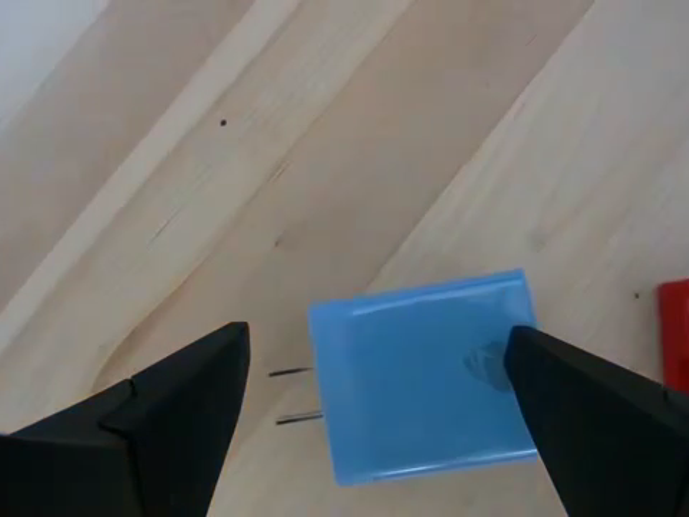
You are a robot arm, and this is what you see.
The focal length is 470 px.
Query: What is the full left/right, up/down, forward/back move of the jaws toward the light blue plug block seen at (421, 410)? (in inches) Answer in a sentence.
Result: Reaching the light blue plug block seen at (421, 410) means the fingers travel 0.4 inches right, 0.6 inches down and 0.1 inches back.
